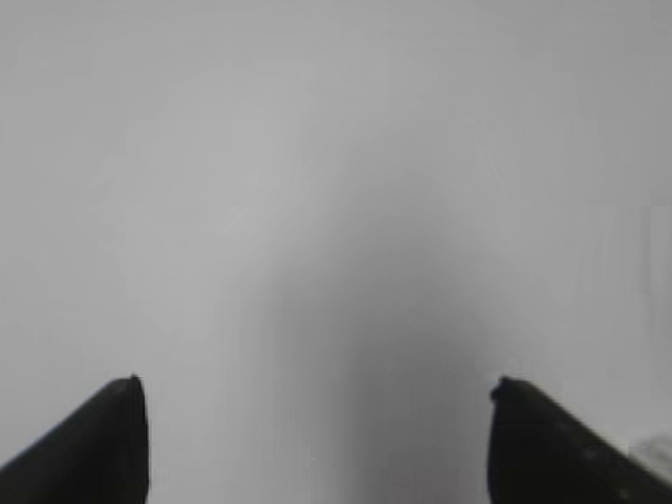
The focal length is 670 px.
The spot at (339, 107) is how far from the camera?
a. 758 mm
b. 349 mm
b.
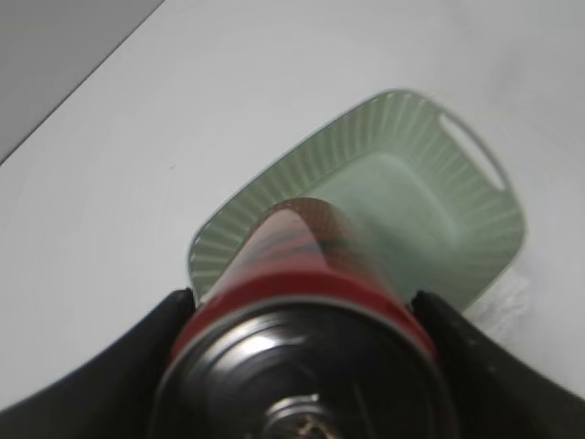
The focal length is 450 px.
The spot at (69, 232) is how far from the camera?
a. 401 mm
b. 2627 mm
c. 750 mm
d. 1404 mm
a.
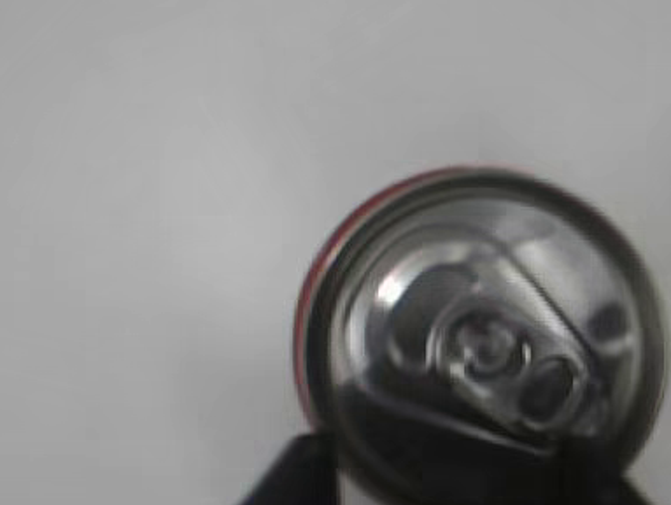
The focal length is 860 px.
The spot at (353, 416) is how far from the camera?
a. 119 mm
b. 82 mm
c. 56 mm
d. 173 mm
a.
